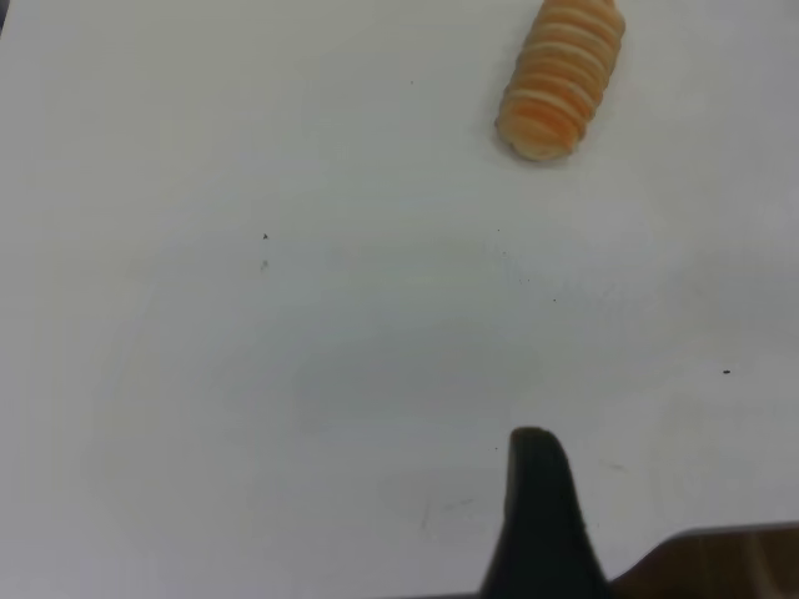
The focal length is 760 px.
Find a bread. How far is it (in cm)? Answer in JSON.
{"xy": [572, 44], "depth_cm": 52.0}
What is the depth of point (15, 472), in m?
0.445
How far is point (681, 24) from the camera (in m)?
0.577
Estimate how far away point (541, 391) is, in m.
0.453
